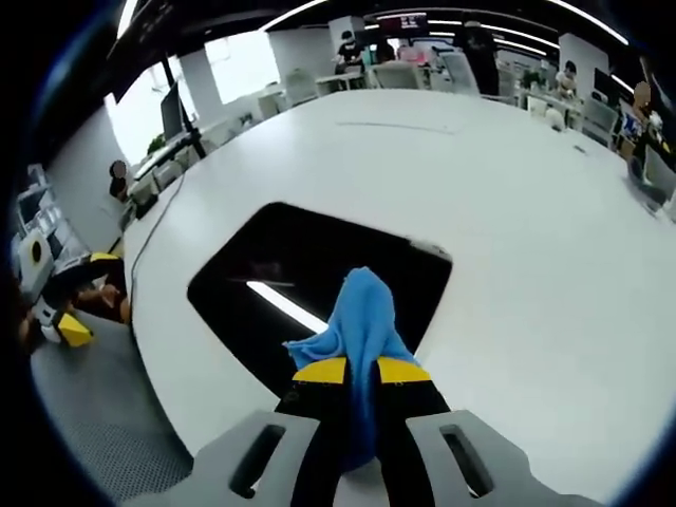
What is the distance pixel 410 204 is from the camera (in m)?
0.217

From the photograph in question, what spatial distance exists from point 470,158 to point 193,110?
16.397ft

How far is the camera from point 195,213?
30.5 cm

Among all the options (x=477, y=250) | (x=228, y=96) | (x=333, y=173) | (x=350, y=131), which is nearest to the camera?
(x=477, y=250)

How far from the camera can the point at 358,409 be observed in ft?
0.281

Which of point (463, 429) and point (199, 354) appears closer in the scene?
point (463, 429)

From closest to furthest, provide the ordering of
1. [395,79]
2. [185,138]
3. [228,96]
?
1. [185,138]
2. [395,79]
3. [228,96]

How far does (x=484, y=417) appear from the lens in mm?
88

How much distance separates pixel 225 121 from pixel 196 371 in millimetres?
5015

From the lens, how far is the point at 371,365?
98 millimetres

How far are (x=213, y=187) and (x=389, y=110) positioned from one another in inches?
18.70

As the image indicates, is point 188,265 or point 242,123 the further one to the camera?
point 242,123

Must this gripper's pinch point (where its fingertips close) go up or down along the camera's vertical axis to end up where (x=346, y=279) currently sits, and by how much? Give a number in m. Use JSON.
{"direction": "up", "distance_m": 0.043}

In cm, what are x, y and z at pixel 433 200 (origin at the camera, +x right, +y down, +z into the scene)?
(8.6, -6.1, 21.6)

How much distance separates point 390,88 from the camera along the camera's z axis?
1522 millimetres

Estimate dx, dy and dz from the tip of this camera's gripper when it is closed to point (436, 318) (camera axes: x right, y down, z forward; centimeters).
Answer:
(4.6, -1.5, 0.9)

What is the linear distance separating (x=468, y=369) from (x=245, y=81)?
218.05 inches

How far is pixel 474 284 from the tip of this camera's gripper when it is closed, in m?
0.090

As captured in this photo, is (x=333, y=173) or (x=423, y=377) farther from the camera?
(x=333, y=173)

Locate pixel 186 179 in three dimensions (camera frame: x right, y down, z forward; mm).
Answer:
(-470, -227, 482)

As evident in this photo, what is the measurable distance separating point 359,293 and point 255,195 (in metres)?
0.245

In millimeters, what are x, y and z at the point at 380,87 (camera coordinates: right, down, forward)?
(268, -1528, 1549)

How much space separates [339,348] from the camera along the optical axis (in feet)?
0.355

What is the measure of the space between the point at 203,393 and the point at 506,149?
513mm

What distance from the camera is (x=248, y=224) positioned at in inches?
9.39

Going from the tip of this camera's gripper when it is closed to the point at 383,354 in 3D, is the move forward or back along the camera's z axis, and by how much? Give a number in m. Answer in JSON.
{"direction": "back", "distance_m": 0.022}

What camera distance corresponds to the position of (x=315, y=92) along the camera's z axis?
2.663 meters
